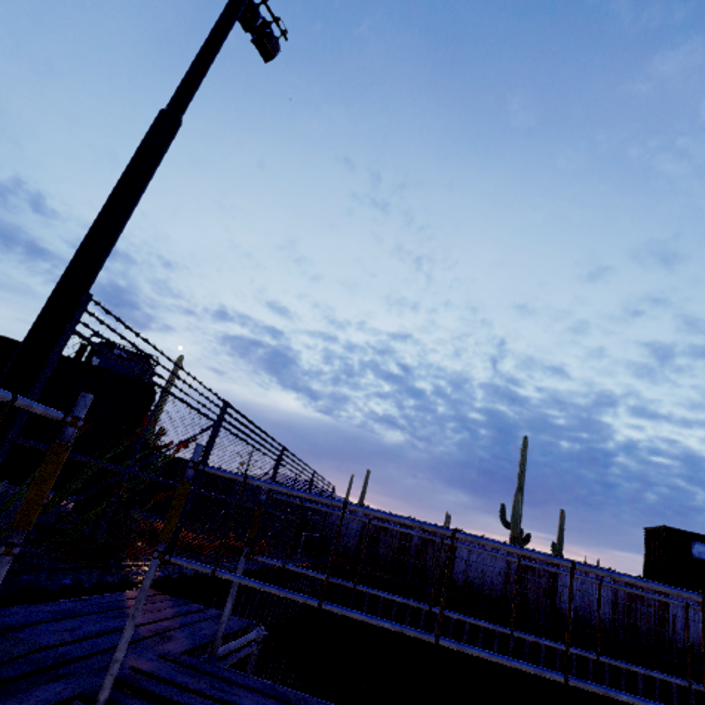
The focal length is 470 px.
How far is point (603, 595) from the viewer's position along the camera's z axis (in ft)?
61.1

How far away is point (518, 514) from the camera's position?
29.9 metres

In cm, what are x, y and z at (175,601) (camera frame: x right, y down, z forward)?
(-193, 271, 551)

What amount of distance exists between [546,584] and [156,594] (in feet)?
58.3

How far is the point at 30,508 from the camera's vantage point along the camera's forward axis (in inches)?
77.2

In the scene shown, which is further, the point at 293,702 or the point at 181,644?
the point at 181,644

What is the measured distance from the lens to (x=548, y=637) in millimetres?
16416

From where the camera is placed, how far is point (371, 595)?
17562mm

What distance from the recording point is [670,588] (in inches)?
95.0

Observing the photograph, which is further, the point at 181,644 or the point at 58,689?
the point at 181,644

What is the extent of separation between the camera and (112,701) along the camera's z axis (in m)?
2.73

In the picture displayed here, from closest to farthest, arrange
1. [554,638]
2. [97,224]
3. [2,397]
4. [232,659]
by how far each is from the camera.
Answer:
[2,397]
[232,659]
[97,224]
[554,638]

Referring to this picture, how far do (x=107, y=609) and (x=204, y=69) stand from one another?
702 centimetres

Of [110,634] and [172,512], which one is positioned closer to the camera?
[172,512]

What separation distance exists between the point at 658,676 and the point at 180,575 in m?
5.98

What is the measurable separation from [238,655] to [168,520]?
8.95ft

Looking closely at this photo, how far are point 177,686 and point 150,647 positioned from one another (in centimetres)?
81

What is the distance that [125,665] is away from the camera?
3300mm

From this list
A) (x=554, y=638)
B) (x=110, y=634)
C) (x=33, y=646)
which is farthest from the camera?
(x=554, y=638)

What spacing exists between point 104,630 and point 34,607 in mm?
661

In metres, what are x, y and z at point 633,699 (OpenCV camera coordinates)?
(1.31, 1.60, 2.28)

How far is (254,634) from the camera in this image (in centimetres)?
518

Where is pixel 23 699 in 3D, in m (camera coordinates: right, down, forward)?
(-1.61, 1.69, 2.51)
